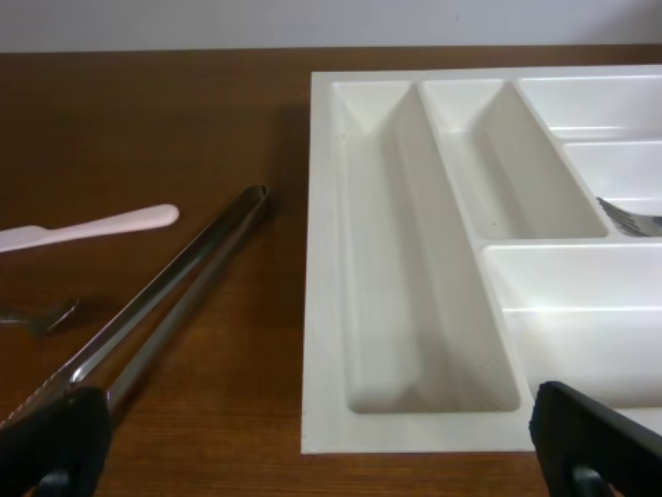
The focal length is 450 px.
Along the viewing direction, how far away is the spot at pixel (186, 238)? 32.5 cm
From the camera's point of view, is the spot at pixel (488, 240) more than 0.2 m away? Yes
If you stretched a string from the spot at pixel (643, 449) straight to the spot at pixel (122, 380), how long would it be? 24.5 cm
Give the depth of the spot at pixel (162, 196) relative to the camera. 35.9 cm
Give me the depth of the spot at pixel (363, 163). 38.8 cm
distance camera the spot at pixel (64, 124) 44.0 cm
